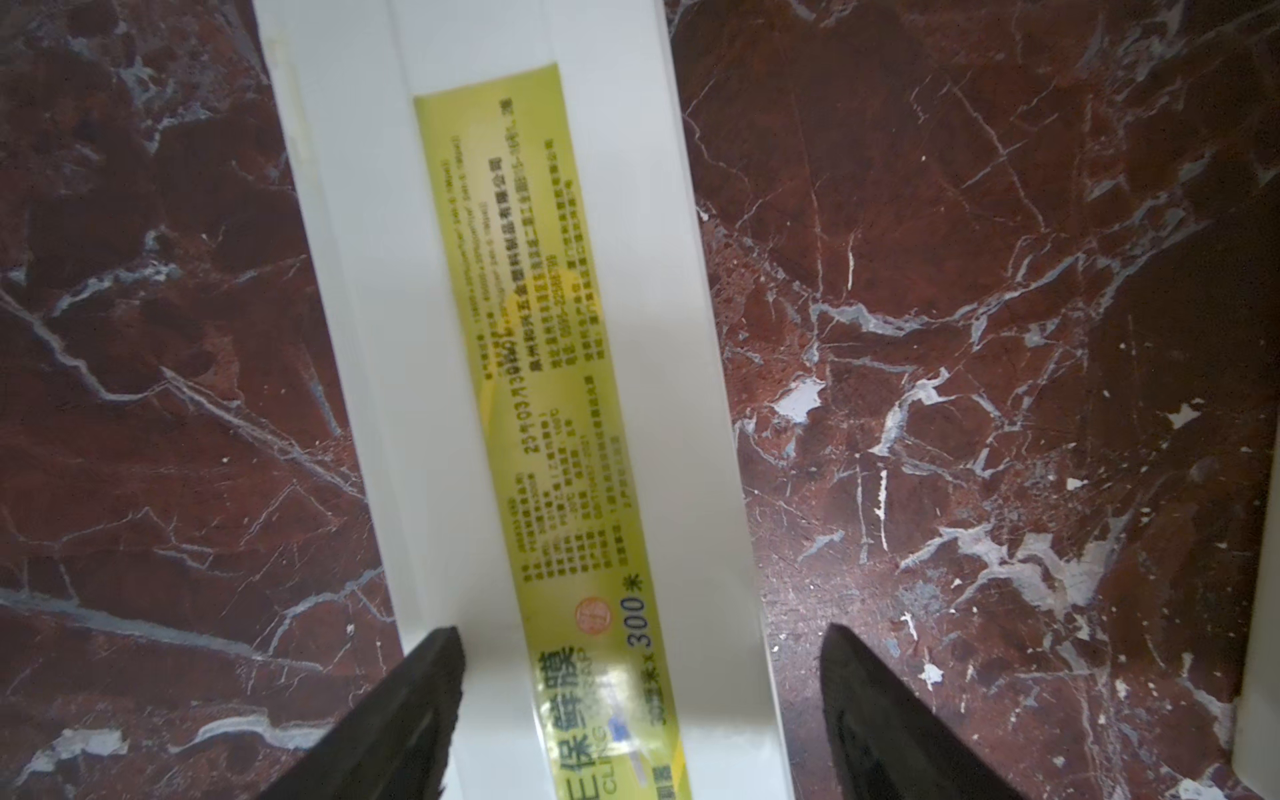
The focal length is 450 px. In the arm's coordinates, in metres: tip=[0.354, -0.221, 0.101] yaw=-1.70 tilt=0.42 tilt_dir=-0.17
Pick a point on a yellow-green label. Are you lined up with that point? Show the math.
Yellow-green label: pixel (495, 129)
Where the gripper would land: (637, 646)
Error right in the picture ≈ -0.028 m
Error up in the picture ≈ 0.100 m
Picture right, in the arm's axes = (cos(yaw), sin(yaw)) = (cos(-1.70), sin(-1.70)) = (-0.129, -0.992)
Picture up, in the arm's axes = (-sin(yaw), cos(yaw)) = (0.992, -0.129)
Move = error right × picture right + error up × picture up = -0.028 × (-0.129, -0.992) + 0.100 × (0.992, -0.129) = (0.103, 0.015) m
Target = tip + move = (0.354, -0.221) + (0.103, 0.015) = (0.457, -0.206) m
Length of the move = √(0.103² + 0.015²) = 0.104 m
Lined up (within 0.02 m)? 0.104 ≥ 0.02, so no
